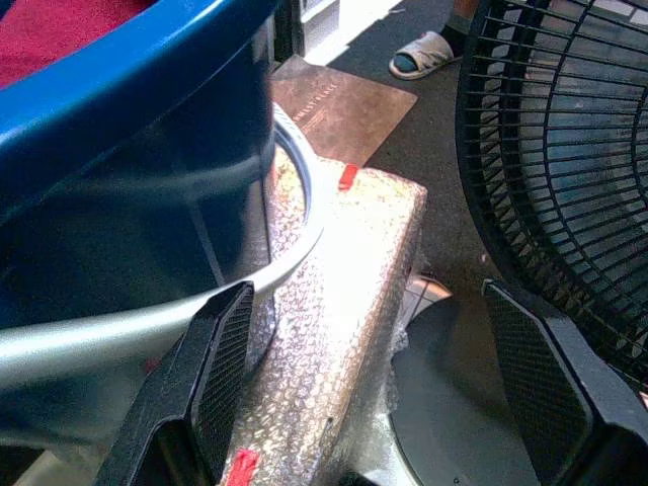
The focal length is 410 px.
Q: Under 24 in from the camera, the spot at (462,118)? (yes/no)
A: Yes
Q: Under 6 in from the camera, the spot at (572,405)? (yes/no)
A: Yes
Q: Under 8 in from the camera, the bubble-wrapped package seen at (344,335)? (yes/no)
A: No
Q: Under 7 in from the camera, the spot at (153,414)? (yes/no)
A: Yes
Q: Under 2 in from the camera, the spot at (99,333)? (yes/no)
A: No
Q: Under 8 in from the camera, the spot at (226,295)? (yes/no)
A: Yes
